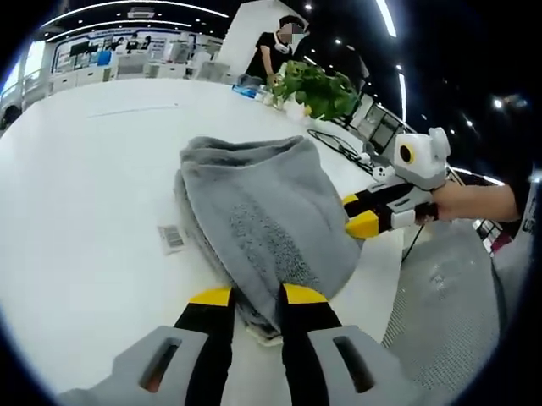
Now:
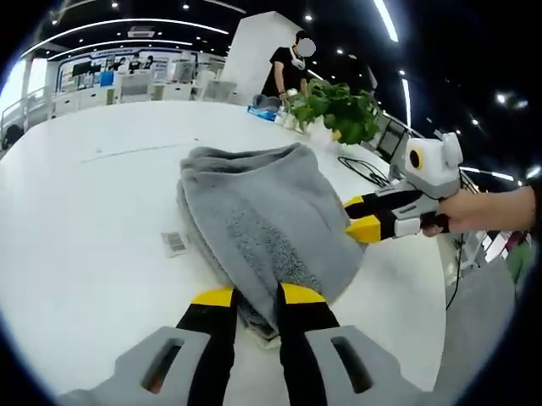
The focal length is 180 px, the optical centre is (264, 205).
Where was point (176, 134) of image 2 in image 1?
[162, 101]
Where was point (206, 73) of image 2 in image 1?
[202, 54]
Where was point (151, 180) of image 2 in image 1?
[137, 126]
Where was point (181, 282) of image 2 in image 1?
[141, 170]
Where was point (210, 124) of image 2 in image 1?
[192, 96]
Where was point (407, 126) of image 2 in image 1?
[402, 121]
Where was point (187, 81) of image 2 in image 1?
[182, 62]
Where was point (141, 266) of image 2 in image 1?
[120, 163]
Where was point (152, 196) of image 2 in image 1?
[136, 134]
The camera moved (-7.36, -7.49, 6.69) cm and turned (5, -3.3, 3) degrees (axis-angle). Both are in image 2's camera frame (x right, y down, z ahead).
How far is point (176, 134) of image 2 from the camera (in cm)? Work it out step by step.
Match in image 1: (162, 101)
Lens distortion: too large to triangulate
Estimated depth ~ 33.9 cm
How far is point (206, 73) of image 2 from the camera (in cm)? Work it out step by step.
Match in image 1: (202, 54)
Lens distortion: too large to triangulate
Estimated depth ~ 242.6 cm
